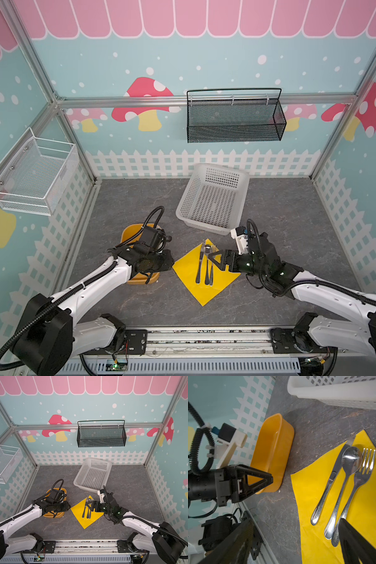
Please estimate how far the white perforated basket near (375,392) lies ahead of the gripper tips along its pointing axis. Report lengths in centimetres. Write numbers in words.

five centimetres

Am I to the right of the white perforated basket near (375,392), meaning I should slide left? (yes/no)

no

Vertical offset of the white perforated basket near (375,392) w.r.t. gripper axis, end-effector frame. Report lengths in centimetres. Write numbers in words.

up by ten centimetres

